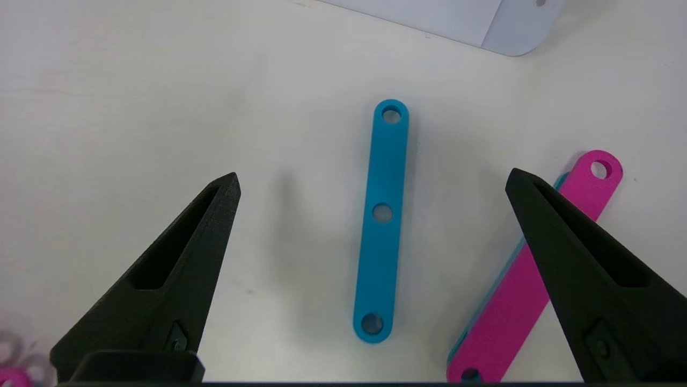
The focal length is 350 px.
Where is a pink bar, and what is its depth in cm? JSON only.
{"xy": [516, 304], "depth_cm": 15.2}
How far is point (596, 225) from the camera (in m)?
0.092
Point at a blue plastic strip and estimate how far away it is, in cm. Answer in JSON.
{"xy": [380, 242], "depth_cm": 16.5}
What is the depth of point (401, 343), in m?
0.162
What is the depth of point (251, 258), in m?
0.172
